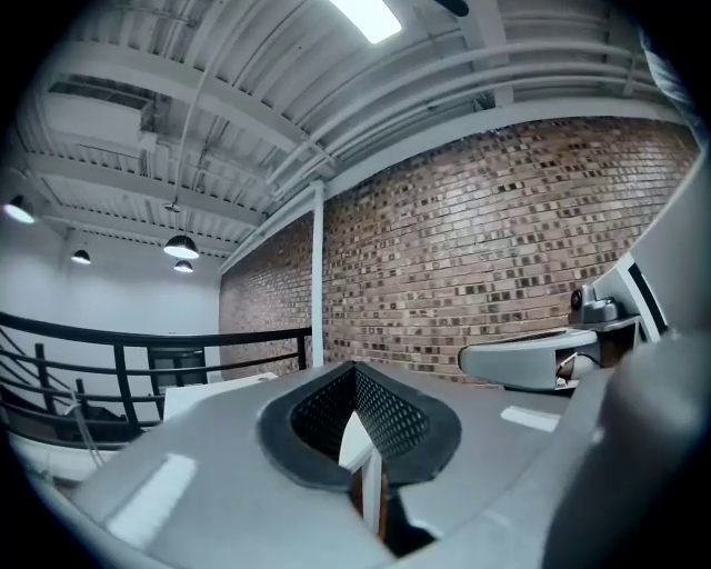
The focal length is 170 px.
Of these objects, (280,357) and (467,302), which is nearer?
(467,302)

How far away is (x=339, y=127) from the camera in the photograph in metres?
1.421

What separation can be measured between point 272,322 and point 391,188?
2.242m

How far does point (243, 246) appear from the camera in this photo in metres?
3.073

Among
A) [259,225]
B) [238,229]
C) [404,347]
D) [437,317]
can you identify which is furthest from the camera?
[238,229]

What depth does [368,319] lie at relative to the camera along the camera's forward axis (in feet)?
4.311

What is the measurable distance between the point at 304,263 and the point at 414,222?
4.229ft

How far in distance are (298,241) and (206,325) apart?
16.391 ft

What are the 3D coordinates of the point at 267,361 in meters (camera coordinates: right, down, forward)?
(-0.746, 0.682, 1.243)

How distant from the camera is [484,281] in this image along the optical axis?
0.857m

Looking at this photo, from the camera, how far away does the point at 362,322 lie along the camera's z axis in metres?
1.337

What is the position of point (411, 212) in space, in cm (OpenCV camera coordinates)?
(42.6, -52.1, 119.3)

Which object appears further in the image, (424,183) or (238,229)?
(238,229)

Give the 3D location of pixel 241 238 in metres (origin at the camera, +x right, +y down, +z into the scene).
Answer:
(-2.965, -1.114, 3.820)

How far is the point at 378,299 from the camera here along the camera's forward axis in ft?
4.197

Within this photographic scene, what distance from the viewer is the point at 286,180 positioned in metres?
1.946

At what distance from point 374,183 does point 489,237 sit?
1.069m

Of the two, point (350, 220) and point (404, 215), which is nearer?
point (404, 215)

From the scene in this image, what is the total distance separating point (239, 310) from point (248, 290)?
2.294 ft

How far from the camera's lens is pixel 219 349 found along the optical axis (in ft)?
14.469

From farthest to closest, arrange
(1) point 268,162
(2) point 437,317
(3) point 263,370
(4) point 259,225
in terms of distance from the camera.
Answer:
(4) point 259,225 → (3) point 263,370 → (1) point 268,162 → (2) point 437,317

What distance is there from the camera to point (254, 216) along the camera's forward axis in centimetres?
275.2

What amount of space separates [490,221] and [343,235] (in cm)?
120.4
